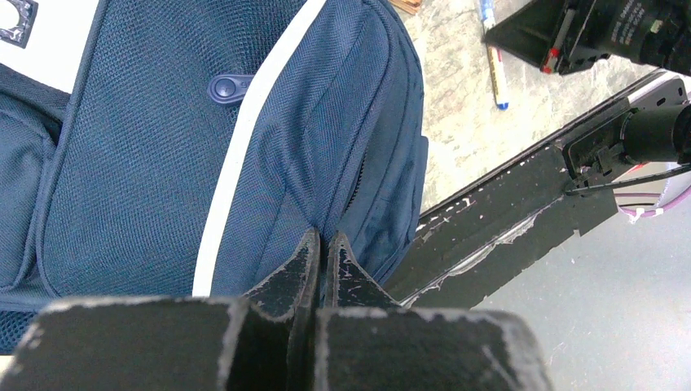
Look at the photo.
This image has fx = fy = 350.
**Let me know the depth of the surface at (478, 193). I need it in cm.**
38.6

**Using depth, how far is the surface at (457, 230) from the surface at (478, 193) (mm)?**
47

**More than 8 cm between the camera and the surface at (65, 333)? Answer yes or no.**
No

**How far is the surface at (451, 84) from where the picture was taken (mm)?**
366

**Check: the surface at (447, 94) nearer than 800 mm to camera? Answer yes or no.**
Yes

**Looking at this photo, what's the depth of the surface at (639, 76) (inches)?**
17.1

